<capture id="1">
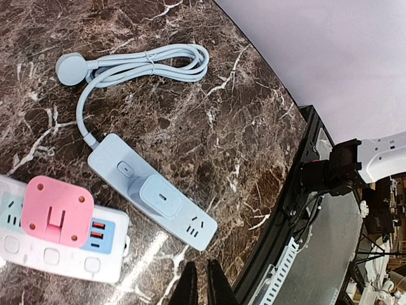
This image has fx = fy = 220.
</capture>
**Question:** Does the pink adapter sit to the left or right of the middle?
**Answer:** left

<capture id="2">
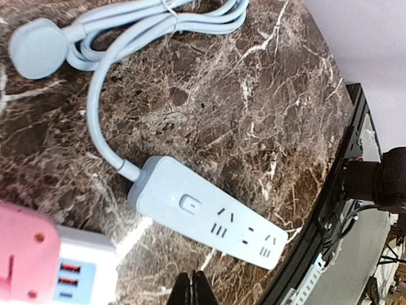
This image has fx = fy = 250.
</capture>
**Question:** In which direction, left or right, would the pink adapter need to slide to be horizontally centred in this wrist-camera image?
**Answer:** right

